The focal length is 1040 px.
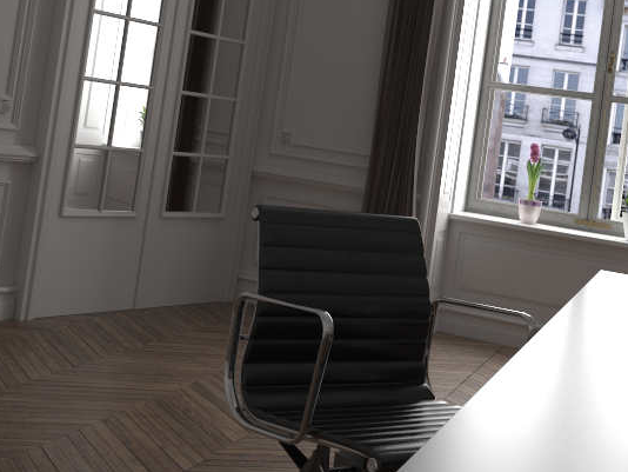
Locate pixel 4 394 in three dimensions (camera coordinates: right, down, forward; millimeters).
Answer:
(-1111, 562, 3818)

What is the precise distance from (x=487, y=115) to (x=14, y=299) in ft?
10.3

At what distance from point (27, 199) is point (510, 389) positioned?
364 centimetres

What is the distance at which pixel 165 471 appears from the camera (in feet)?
10.9

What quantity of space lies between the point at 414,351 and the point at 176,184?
3.30 metres

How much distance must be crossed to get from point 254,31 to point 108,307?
1.79 meters

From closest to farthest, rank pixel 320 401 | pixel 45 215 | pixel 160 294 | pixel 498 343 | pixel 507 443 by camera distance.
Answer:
pixel 507 443 → pixel 320 401 → pixel 45 215 → pixel 160 294 → pixel 498 343

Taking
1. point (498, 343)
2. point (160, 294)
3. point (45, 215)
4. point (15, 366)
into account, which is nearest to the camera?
point (15, 366)

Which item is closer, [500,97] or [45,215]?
[45,215]

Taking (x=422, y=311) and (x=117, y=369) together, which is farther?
(x=117, y=369)

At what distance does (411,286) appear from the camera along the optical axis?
101 inches

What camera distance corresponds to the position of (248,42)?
594 centimetres

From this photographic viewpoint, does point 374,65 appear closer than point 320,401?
No

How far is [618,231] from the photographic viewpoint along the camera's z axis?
619 cm

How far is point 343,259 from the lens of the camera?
2.45 meters

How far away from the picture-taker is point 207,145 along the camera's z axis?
19.1 feet

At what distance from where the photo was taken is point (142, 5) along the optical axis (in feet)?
17.1

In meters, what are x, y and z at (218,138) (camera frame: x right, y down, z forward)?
(-0.54, -0.55, 5.89)

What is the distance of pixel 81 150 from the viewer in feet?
16.7

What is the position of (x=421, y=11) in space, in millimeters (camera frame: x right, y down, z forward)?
(606, -1251, 5736)

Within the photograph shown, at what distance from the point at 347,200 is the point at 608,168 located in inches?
147

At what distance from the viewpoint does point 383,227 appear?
8.33ft

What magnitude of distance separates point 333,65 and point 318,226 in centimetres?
373
